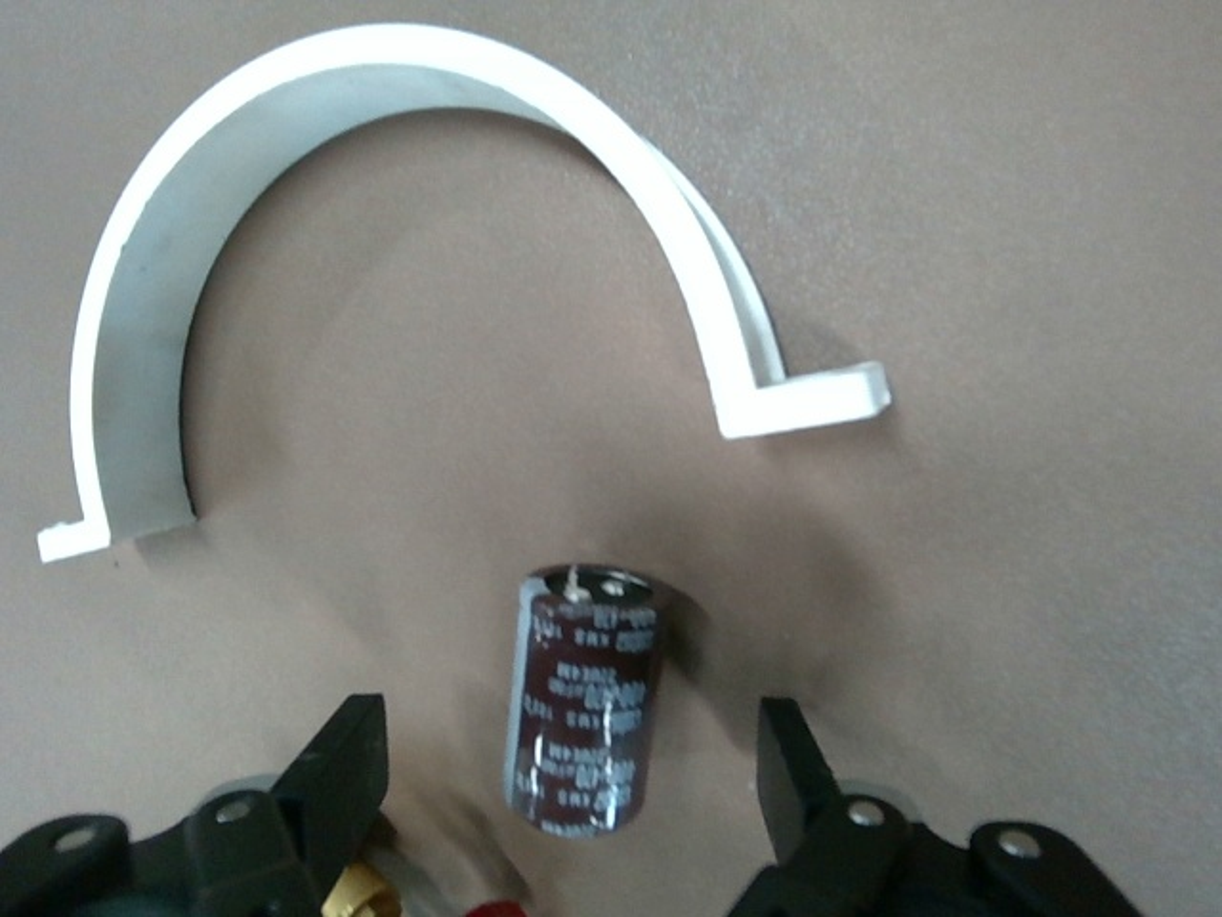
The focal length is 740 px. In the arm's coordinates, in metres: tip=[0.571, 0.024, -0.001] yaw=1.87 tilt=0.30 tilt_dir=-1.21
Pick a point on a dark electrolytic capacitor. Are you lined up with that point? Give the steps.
Dark electrolytic capacitor: pixel (583, 700)
Going straight down, the gripper lands at: (570, 746)
Error right in the picture ≈ 0.012 m
Error up in the picture ≈ 0.021 m
Picture right, in the arm's axes = (cos(yaw), sin(yaw)) = (cos(1.87), sin(1.87)) = (-0.295, 0.956)
Picture up, in the arm's axes = (-sin(yaw), cos(yaw)) = (-0.956, -0.295)
Move = error right × picture right + error up × picture up = 0.012 × (-0.295, 0.956) + 0.021 × (-0.956, -0.295) = (-0.024, 0.005) m
Goal = tip + move = (0.571, 0.024) + (-0.024, 0.005) = (0.547, 0.029) m
Distance to move = √((-0.024)² + 0.005²) = 0.025 m
Lined up (within 0.02 m)? 0.025 ≥ 0.02, so no
